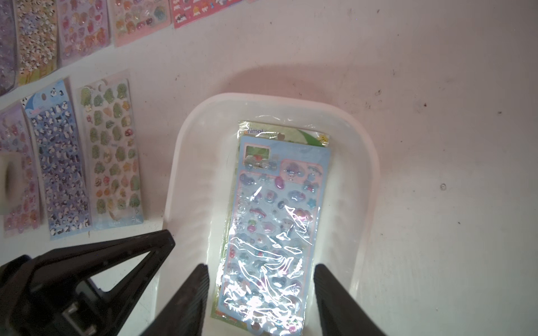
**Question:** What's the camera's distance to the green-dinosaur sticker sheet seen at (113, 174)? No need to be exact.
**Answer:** roughly 27 centimeters

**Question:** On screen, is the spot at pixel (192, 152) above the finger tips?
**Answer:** yes

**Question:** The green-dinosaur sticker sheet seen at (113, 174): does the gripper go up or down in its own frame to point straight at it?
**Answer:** down

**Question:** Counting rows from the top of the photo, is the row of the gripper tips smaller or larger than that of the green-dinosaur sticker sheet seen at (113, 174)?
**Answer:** larger

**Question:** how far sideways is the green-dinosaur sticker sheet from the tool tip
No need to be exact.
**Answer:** left: 21 centimeters

